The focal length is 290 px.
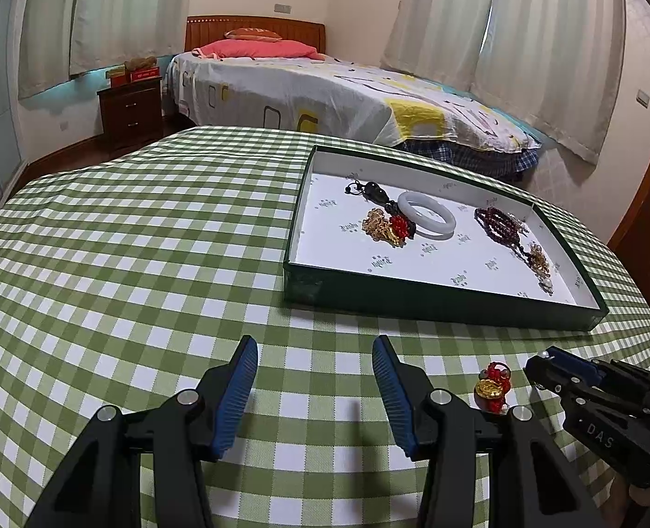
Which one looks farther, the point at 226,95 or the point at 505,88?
the point at 505,88

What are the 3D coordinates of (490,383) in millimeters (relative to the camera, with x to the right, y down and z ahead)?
(107, 75, 149)

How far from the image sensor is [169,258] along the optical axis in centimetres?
19.7

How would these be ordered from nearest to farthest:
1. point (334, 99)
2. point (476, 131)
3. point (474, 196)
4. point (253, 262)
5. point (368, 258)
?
1. point (253, 262)
2. point (368, 258)
3. point (474, 196)
4. point (334, 99)
5. point (476, 131)

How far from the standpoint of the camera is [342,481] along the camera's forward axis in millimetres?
107

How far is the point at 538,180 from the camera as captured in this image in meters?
1.354

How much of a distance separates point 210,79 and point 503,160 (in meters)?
1.378

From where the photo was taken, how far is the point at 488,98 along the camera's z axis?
53.43 inches

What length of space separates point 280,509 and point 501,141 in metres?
1.294

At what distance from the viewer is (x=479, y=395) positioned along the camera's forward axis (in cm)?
15.0

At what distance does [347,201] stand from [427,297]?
0.152 metres

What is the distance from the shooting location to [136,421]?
0.063 metres

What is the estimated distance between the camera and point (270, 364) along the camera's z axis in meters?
0.151

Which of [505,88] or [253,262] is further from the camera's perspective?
[505,88]

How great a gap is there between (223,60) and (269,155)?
58.24 inches

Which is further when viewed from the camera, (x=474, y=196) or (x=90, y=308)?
(x=474, y=196)

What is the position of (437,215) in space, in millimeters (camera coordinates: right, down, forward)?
(128, -56, 305)

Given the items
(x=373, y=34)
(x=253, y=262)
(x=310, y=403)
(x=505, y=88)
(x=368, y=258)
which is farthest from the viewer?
(x=373, y=34)

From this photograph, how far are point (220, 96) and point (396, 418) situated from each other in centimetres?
129.2

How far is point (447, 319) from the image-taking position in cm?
19.1

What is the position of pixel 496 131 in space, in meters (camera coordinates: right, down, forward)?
(0.743, -0.576, 0.978)

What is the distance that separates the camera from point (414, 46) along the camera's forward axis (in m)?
1.536

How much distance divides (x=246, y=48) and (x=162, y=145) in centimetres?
172.5
